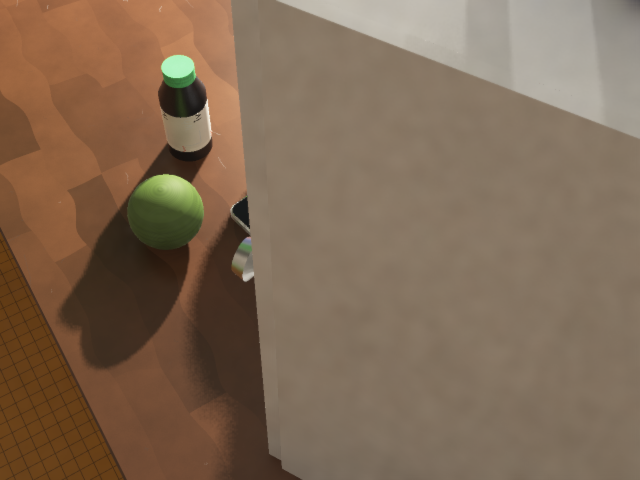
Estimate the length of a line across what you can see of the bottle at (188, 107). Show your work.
Real size ≈ 4.4 cm
Edge pixels: (161, 112), (207, 104)
Size in pixels = √((207 − 161)² + (112 − 104)²) = 47 px
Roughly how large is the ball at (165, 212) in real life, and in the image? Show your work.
Real size ≈ 6.8 cm
Edge pixels: (127, 212), (203, 212)
Size in pixels = 203 − 127 = 76 px
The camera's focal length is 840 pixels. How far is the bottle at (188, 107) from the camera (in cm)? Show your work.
Distance from the camera = focal length × real size / size in pixels = 840 × 4.4 / 47 = 78.6 cm
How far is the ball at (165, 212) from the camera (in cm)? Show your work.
Distance from the camera = focal length × real size / size in pixels = 840 × 6.8 / 76 = 75.2 cm
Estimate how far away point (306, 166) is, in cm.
34.8
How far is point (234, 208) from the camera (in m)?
0.813
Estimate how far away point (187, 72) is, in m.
0.774
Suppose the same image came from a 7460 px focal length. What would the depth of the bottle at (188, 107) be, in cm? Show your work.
Distance from the camera = focal length × real size / size in pixels = 7460 × 4.4 / 47 = 698.4 cm
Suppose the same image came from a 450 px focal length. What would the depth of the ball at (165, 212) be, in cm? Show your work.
Distance from the camera = focal length × real size / size in pixels = 450 × 6.8 / 76 = 40.3 cm
